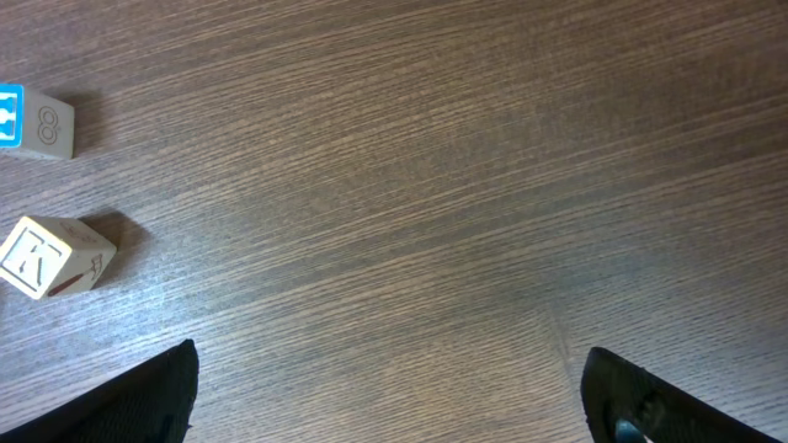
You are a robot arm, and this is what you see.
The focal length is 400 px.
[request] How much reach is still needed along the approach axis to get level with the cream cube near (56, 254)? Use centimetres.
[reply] 9 centimetres.
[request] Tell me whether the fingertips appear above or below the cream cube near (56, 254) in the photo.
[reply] Below.
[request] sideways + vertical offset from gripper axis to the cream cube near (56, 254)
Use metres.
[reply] 0.16 metres left, 0.02 metres down.
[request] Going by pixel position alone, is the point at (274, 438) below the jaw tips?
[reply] Yes.
